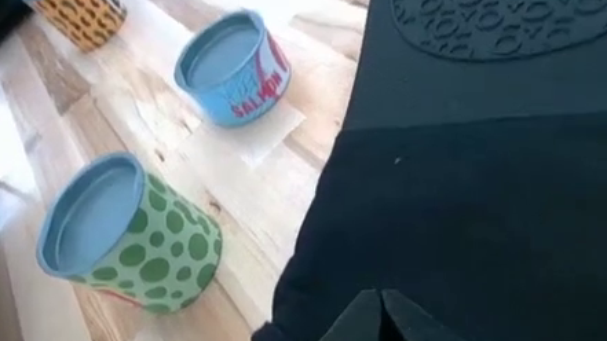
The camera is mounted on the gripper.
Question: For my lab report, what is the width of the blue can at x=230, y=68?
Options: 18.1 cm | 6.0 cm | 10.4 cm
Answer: 6.0 cm

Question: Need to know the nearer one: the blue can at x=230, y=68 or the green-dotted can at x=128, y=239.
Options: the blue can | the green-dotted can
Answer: the green-dotted can

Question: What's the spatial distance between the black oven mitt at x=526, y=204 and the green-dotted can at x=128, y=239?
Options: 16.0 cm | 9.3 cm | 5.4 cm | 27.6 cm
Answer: 16.0 cm

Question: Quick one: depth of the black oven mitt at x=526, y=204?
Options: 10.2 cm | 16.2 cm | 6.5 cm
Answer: 16.2 cm

